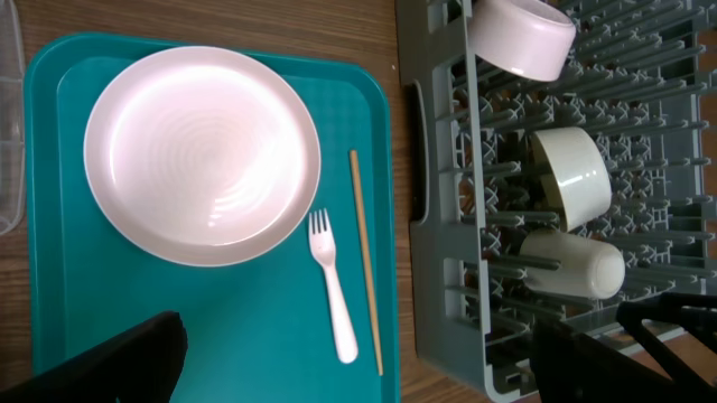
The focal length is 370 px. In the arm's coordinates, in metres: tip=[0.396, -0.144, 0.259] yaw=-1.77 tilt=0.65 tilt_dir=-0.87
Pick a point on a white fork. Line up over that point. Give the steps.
White fork: at (322, 242)
Going straight down, the gripper lands at: (238, 249)
Offset right in the image: about 0.079 m
Offset up in the image: about 0.004 m
Image right, in the arm's axes = (cos(yaw), sin(yaw)) = (cos(-1.77), sin(-1.77)) = (-0.198, -0.980)
Image up, in the arm's axes = (-sin(yaw), cos(yaw)) = (0.980, -0.198)
Move = offset right * image right + offset up * image up = 0.079 * (-0.198, -0.980) + 0.004 * (0.980, -0.198) = (-0.012, -0.078) m
Goal = tip + move = (0.396, -0.144) + (-0.012, -0.078) = (0.384, -0.222) m
Length of the move = sqrt((-0.012)^2 + (-0.078)^2) = 0.079 m
Lined up already (within 0.02 m)? 0.079 >= 0.02, so no
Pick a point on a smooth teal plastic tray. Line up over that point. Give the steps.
Smooth teal plastic tray: at (250, 306)
Going straight down, the gripper lands at: (238, 249)
Offset right in the image: about 0.013 m
Offset up in the image: about -0.054 m
Image right, in the arm's axes = (cos(yaw), sin(yaw)) = (cos(-1.77), sin(-1.77)) = (-0.198, -0.980)
Image up, in the arm's axes = (-sin(yaw), cos(yaw)) = (0.980, -0.198)
Move = offset right * image right + offset up * image up = 0.013 * (-0.198, -0.980) + (-0.054) * (0.980, -0.198) = (-0.055, -0.002) m
Goal = tip + move = (0.396, -0.144) + (-0.055, -0.002) = (0.341, -0.146) m
Length of the move = sqrt((-0.055)^2 + (-0.002)^2) = 0.055 m
Lined up already (within 0.02 m)? 0.055 >= 0.02, so no
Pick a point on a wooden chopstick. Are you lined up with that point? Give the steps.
Wooden chopstick: at (352, 155)
Going straight down, the gripper lands at: (238, 249)
Offset right in the image: about 0.111 m
Offset up in the image: about 0.093 m
Image right, in the arm's axes = (cos(yaw), sin(yaw)) = (cos(-1.77), sin(-1.77)) = (-0.198, -0.980)
Image up, in the arm's axes = (-sin(yaw), cos(yaw)) = (0.980, -0.198)
Move = offset right * image right + offset up * image up = 0.111 * (-0.198, -0.980) + 0.093 * (0.980, -0.198) = (0.069, -0.127) m
Goal = tip + move = (0.396, -0.144) + (0.069, -0.127) = (0.465, -0.271) m
Length of the move = sqrt(0.069^2 + (-0.127)^2) = 0.145 m
Lined up (within 0.02 m)? 0.145 >= 0.02, so no
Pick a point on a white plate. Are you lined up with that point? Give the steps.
White plate: at (203, 156)
Going straight down, the gripper lands at: (238, 249)
Offset right in the image: about -0.031 m
Offset up in the image: about 0.082 m
Image right, in the arm's axes = (cos(yaw), sin(yaw)) = (cos(-1.77), sin(-1.77)) = (-0.198, -0.980)
Image up, in the arm's axes = (-sin(yaw), cos(yaw)) = (0.980, -0.198)
Move = offset right * image right + offset up * image up = -0.031 * (-0.198, -0.980) + 0.082 * (0.980, -0.198) = (0.086, 0.014) m
Goal = tip + move = (0.396, -0.144) + (0.086, 0.014) = (0.482, -0.130) m
Length of the move = sqrt(0.086^2 + 0.014^2) = 0.087 m
Lined up (within 0.02 m)? 0.087 >= 0.02, so no
